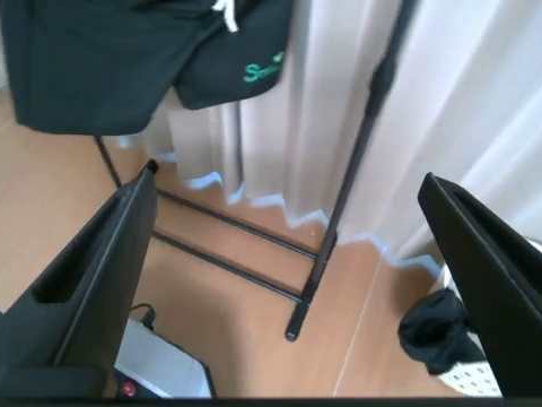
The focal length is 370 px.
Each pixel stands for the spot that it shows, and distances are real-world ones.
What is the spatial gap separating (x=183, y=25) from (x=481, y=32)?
1.728 ft

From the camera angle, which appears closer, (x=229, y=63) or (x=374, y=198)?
(x=229, y=63)

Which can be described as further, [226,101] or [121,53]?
[226,101]

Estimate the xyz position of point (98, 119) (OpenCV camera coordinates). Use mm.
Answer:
(-324, -158, 670)

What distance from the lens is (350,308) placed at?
1210 mm

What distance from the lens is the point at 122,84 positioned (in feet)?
2.123

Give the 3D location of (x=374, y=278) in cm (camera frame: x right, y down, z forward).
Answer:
(35.6, 26.1, 127.4)

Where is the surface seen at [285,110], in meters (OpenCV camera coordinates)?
(0.037, -0.261, 1.024)

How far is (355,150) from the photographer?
0.666 metres

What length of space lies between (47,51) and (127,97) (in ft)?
0.475

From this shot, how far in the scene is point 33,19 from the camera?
515 millimetres

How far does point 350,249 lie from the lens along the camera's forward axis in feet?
4.374

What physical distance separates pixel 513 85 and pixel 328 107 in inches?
15.59

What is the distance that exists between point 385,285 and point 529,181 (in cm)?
57.3

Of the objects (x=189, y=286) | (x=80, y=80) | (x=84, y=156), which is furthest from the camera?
(x=84, y=156)

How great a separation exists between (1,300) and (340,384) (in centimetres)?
110.6

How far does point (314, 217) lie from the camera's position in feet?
4.533

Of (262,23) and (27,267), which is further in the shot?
(27,267)

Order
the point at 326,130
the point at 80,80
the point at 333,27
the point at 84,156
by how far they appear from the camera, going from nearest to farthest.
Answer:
the point at 80,80
the point at 333,27
the point at 326,130
the point at 84,156

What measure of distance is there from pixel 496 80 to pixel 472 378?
0.704m

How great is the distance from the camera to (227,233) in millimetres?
1335

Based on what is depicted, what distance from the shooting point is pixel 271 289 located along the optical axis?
4.010 feet

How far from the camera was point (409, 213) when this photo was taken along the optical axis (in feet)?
3.671
